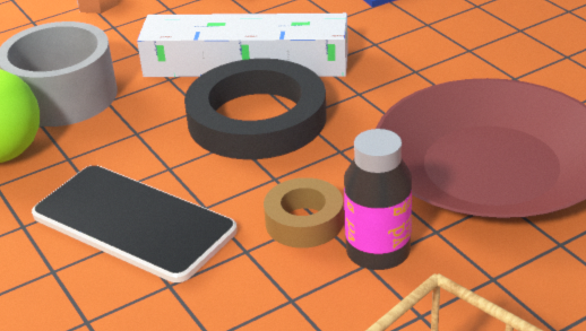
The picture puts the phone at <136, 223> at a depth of 72.7 centimetres.
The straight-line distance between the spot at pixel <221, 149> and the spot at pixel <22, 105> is 15.6 centimetres.
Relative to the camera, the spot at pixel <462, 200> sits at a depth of 73.3 centimetres.
